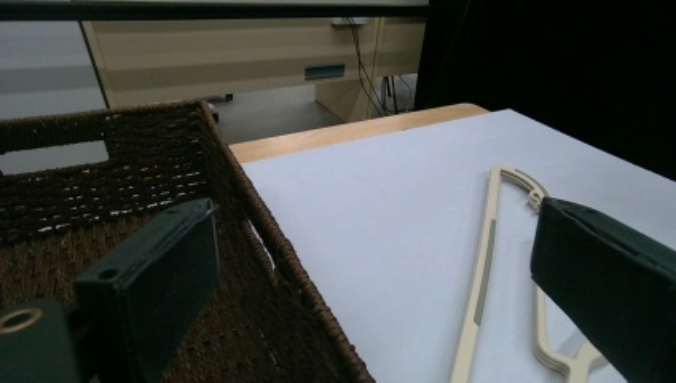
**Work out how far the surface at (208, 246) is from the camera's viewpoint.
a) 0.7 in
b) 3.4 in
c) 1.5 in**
b) 3.4 in

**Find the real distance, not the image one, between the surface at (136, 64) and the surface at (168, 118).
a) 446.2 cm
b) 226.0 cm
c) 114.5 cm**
c) 114.5 cm

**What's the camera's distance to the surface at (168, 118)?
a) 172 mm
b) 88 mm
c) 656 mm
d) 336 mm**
d) 336 mm

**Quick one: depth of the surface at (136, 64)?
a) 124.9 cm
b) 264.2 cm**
a) 124.9 cm

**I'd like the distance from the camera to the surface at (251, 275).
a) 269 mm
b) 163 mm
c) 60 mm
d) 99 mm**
a) 269 mm

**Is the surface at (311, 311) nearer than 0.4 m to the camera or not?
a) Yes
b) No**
a) Yes

